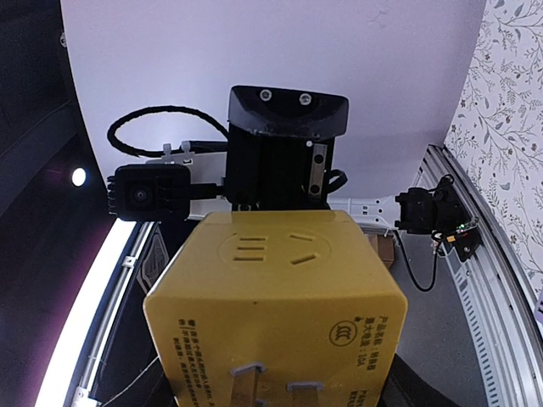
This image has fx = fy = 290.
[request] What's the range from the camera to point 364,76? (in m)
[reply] around 0.568 m
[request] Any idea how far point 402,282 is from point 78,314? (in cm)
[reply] around 82.3 cm
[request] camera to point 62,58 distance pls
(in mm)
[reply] around 1828 mm
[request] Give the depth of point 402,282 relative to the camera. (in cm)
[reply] around 75.3 cm
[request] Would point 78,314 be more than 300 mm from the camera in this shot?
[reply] yes
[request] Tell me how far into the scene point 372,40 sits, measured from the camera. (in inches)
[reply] around 20.1 in
